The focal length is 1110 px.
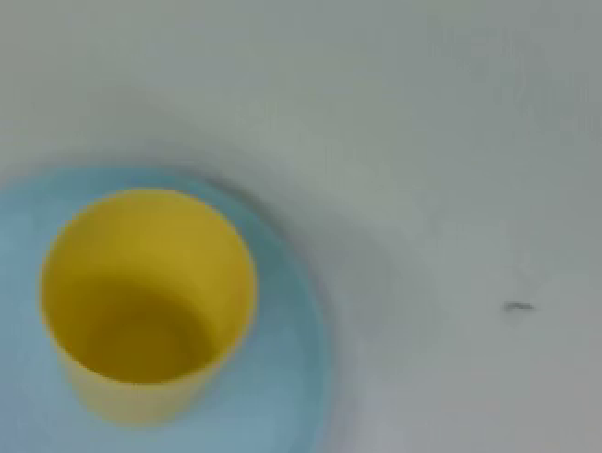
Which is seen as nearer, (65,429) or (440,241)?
(65,429)

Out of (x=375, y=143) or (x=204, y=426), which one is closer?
(x=204, y=426)

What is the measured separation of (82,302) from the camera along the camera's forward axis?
45.1 cm

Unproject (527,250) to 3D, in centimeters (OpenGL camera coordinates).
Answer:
(10.5, -1.1, -52.7)

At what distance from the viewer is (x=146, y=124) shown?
524mm

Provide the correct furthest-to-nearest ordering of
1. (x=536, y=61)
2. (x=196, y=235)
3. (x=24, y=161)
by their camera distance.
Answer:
(x=536, y=61) > (x=24, y=161) > (x=196, y=235)

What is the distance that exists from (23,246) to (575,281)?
0.25 metres

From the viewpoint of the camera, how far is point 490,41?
1.882 ft

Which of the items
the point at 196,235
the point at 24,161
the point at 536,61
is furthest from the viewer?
the point at 536,61

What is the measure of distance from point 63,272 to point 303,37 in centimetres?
19.8

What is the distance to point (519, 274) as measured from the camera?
52.0cm

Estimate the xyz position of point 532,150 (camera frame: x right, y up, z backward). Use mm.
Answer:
(113, 37, -550)

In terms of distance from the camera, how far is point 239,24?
0.56 metres

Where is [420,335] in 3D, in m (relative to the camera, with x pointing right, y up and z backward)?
(0.052, -0.048, -0.500)

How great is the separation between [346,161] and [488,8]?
0.12 metres

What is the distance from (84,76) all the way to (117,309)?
12.5 centimetres

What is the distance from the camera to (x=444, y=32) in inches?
22.52

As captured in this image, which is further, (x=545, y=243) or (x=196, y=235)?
(x=545, y=243)

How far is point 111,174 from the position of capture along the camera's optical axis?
19.98 inches

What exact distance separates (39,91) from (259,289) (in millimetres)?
143

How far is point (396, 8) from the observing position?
1.881 feet

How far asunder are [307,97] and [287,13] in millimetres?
50

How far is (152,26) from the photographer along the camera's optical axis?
1.796ft
